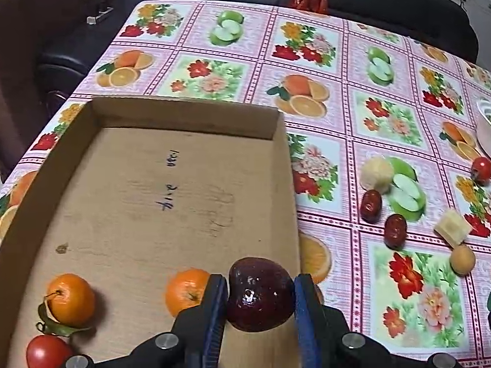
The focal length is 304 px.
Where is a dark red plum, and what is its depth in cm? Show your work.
Position in the image: (260, 294)
Opposite edges: (258, 333), (263, 257)
Size in the image = sqrt((263 - 258)^2 + (333 - 257)^2) = 76 px
True size ≈ 3.0 cm
Depth = focal length * true size / size in the image = 304 * 3.0 / 76 = 12.0 cm
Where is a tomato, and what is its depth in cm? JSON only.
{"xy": [47, 358], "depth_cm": 12.8}
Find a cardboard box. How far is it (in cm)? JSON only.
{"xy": [156, 198], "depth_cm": 24.4}
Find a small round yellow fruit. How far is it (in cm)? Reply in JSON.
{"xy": [463, 259], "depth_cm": 22.5}
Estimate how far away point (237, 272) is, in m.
0.117
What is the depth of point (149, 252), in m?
0.213
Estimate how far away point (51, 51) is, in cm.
93.0
